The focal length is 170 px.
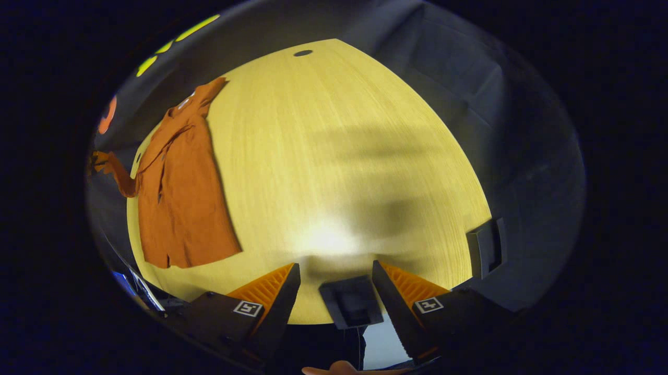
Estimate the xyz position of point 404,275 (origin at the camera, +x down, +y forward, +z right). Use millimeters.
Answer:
(76, 110, 56)

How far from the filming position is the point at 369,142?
0.204 m

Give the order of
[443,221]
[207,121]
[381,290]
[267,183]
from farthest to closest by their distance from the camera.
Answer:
[207,121]
[267,183]
[443,221]
[381,290]

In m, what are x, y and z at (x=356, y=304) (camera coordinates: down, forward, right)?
(0.141, 0.143, 0.023)

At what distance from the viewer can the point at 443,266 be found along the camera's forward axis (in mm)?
149

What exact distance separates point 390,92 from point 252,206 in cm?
29.7

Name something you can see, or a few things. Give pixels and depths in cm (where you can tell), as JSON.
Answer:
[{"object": "whole shirt", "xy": [180, 198]}, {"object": "small black box", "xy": [351, 301], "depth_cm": 14.6}]

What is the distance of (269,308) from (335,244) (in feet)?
0.374

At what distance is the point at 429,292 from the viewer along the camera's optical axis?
0.077 metres

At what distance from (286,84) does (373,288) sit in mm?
411

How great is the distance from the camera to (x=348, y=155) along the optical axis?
20.2 cm

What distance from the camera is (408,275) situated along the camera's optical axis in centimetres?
10.9

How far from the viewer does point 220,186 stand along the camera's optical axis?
0.211 m

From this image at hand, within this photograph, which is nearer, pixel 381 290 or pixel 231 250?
pixel 381 290

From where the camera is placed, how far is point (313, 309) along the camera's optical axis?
0.508 feet

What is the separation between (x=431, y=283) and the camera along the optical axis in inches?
3.51

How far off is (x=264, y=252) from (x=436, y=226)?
208 mm

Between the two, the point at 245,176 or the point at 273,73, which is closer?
the point at 245,176
